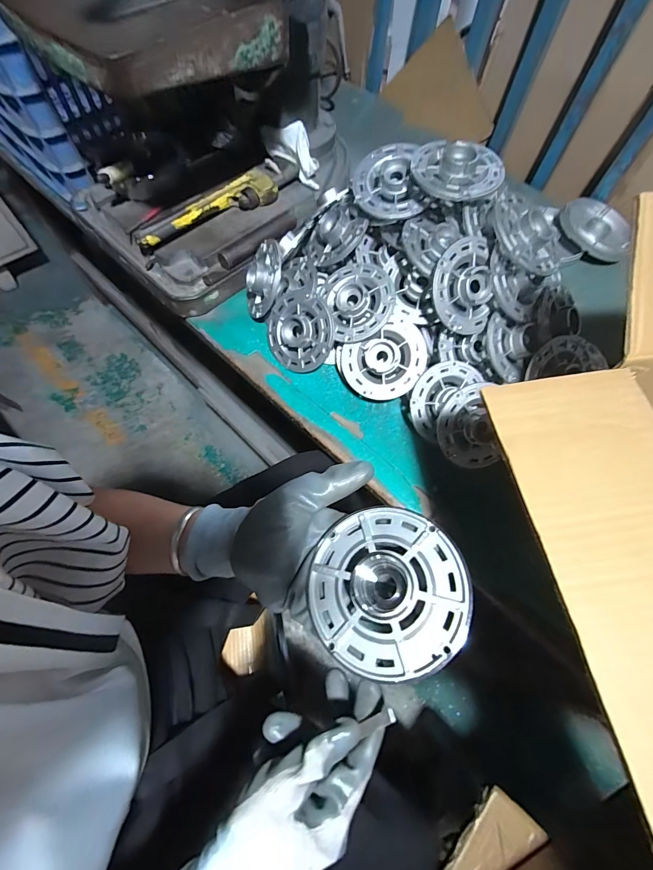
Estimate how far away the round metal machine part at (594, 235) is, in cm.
67.9
